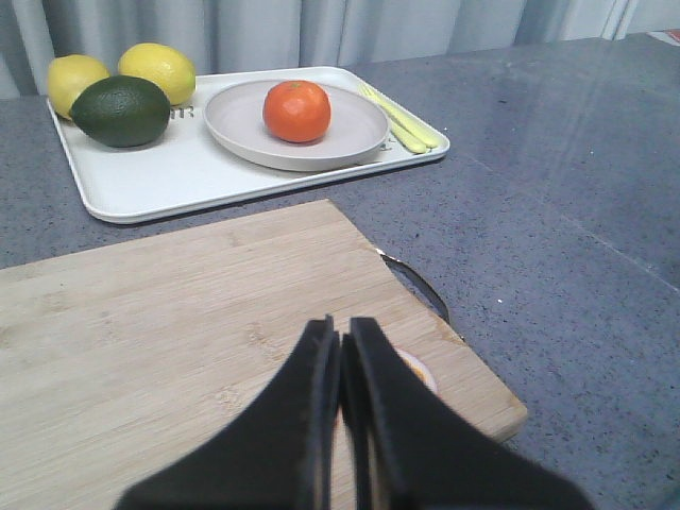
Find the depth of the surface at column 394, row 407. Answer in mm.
81 millimetres
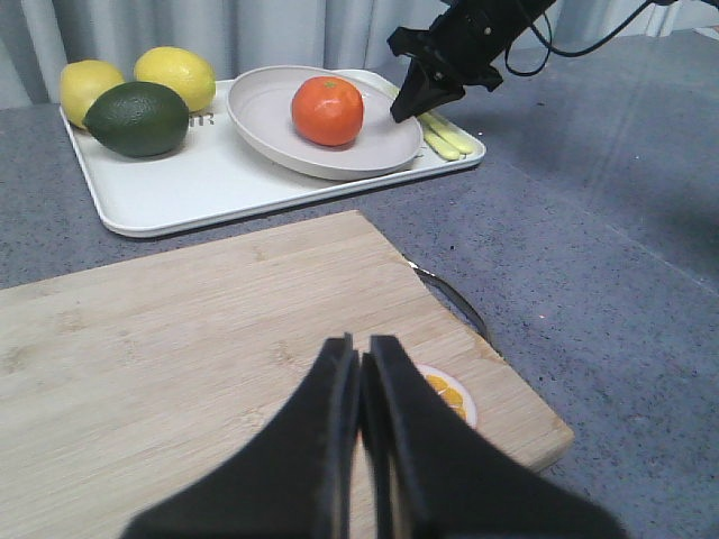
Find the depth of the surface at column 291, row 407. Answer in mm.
89 millimetres
